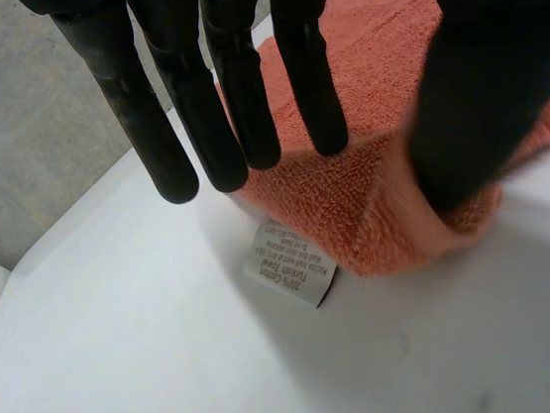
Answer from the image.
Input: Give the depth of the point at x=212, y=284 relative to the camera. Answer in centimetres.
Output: 19 cm
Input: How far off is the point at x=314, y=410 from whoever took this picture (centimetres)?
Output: 11 cm
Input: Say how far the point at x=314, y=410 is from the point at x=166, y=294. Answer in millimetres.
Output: 119 mm
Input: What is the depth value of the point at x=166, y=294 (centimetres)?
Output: 21 cm
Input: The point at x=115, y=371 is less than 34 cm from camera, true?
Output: Yes
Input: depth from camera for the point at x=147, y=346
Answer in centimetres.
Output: 19 cm
